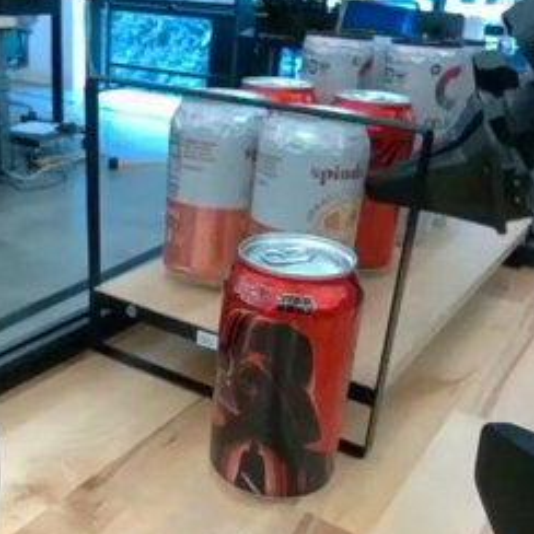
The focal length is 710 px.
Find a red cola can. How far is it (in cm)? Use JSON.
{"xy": [289, 316], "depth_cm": 29.8}
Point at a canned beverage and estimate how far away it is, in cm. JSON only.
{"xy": [338, 55], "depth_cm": 51.5}
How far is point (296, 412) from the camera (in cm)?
31.9
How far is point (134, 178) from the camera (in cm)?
357.9
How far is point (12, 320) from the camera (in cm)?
233.7
